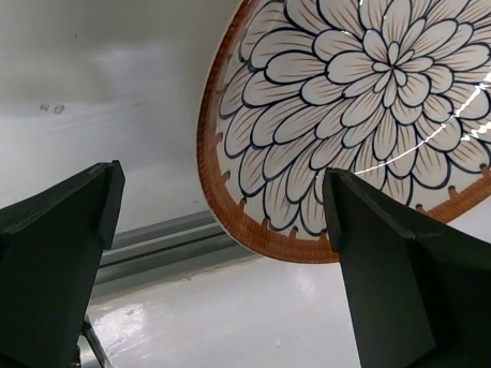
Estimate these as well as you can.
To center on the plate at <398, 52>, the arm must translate right.
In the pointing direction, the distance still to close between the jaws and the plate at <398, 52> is 67 mm.
